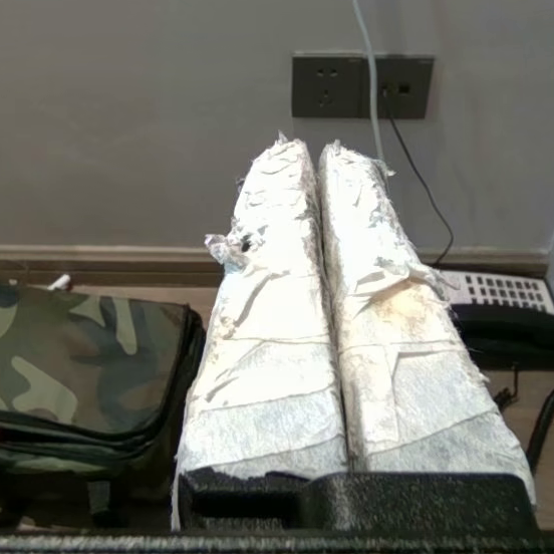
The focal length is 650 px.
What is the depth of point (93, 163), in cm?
92.9
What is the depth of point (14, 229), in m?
1.02
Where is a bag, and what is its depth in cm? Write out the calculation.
Position in the image: (55, 356)
Edge pixels: (31, 513), (61, 290)
Size in pixels = √((61 - 31)² + (513 - 290)²) = 225 px
Real size ≈ 27.0 cm
Depth = focal length · real size / size in pixels = 650 · 27.0 / 225 = 78.0 cm
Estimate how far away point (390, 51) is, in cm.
80.6
